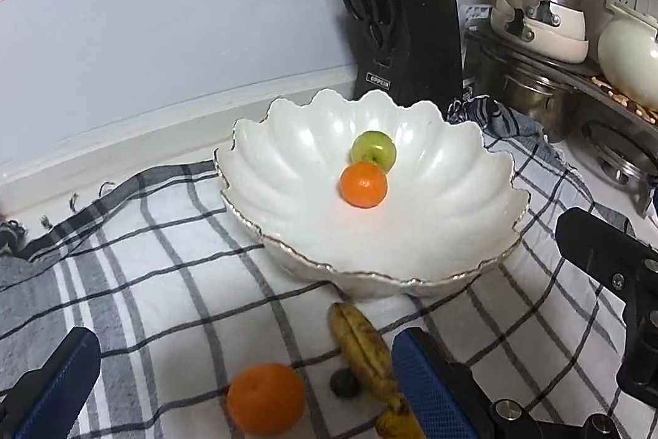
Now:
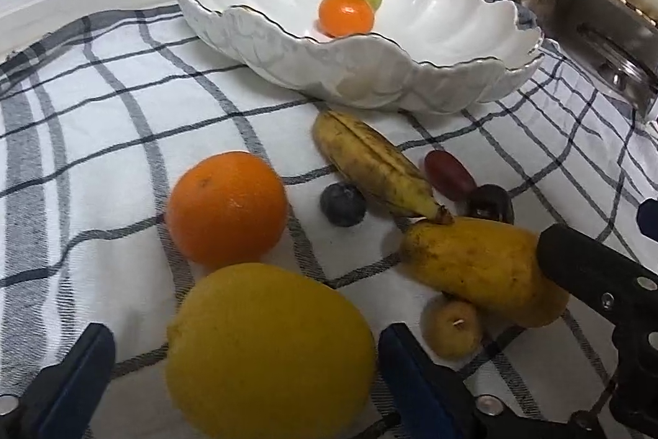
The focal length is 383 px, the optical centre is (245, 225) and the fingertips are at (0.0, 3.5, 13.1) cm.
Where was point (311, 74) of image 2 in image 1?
[327, 277]
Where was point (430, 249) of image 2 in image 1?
[392, 431]
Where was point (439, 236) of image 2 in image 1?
[398, 424]
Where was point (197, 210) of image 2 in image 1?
[247, 405]
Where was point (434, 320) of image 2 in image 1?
out of view
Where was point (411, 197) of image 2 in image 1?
[386, 394]
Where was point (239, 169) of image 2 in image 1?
[274, 380]
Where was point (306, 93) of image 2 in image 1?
[325, 280]
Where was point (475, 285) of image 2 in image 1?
out of view
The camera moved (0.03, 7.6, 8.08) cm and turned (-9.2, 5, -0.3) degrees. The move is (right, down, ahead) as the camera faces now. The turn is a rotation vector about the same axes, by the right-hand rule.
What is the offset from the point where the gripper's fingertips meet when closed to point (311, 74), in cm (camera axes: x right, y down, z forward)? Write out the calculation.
Match in image 1: (327, 277)
Lens distortion: too large to triangulate
Estimated depth ≈ 18.6 cm
Right of the camera ≈ 3.4 cm
Down from the camera ≈ -7.8 cm
From the fingertips = (right, down, depth) - fingertips = (3.4, -7.8, 18.6) - (0.0, 3.5, 13.1) = (3.4, -11.3, 5.5) cm
Between the fingers? no
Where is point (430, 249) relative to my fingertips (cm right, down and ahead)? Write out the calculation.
Match in image 1: (392, 431)
Lens distortion: too large to triangulate
Estimated depth ≈ 12.3 cm
Right of the camera ≈ 6.5 cm
Down from the camera ≈ 0.8 cm
From the fingertips = (right, down, depth) - fingertips = (6.5, 0.8, 12.3) - (0.0, 3.5, 13.1) = (6.5, -2.7, -0.8) cm
Between the fingers? no
